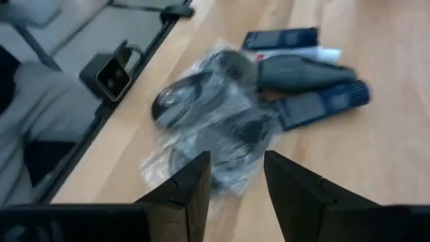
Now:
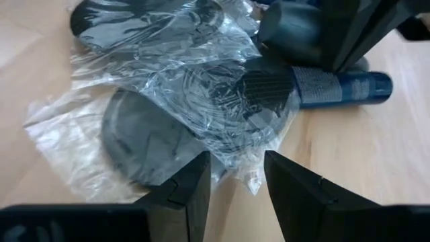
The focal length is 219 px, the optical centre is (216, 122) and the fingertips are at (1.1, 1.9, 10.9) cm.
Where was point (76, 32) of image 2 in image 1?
[155, 119]
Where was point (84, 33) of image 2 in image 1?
[158, 119]
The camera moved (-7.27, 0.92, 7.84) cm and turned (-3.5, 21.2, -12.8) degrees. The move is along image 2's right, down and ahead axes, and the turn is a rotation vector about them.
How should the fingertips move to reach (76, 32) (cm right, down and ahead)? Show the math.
Match in image 1: (155, 119)
Lens distortion: small
Corrected for the turn = (155, 119) rotated by (3.5, -21.2, 12.8) degrees = (57, 77)
Parallax in y = 77 - 32 = 45 px
Pixels from centre = 77 - 122 = -45 px
Depth = (focal length * move down - pixels from centre * move ahead) / parallax = (219 * 0.92 - (-45) * 7.84) / 45 = (201.48 - (-352.8)) / 45 = 554.28 / 45 = 12.3 cm
Right of the camera = (x - centre x) * depth / focal length = (76 - 216) * 12.3 / 219 = -7.9 cm
Down from the camera = (y - centre y) * depth / focal length = (32 - 122) * 12.3 / 219 = -5.1 cm
Offset = (right, down, depth) - fingertips = (-7.9, -5.1, 12.3) - (1.1, 1.9, 10.9) = (-9.0, -7.0, 1.4) cm
If I closed now, would that point be between the fingertips? no
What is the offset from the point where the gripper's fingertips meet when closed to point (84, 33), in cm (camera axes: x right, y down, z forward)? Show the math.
Match in image 1: (158, 119)
Lens distortion: small
Corrected for the turn = (158, 119) rotated by (3.5, -21.2, 12.8) degrees = (61, 78)
Parallax in y = 78 - 33 = 45 px
Pixels from centre = 78 - 122 = -44 px
Depth = (focal length * move down - pixels from centre * move ahead) / parallax = (219 * 0.92 - (-44) * 7.84) / 45 = (201.48 - (-344.96)) / 45 = 546.44 / 45 = 12.1 cm
Right of the camera = (x - centre x) * depth / focal length = (84 - 216) * 12.1 / 219 = -7.3 cm
Down from the camera = (y - centre y) * depth / focal length = (33 - 122) * 12.1 / 219 = -4.9 cm
Offset = (right, down, depth) - fingertips = (-7.3, -4.9, 12.1) - (1.1, 1.9, 10.9) = (-8.4, -6.8, 1.2) cm
If I closed now, would that point be between the fingertips? no
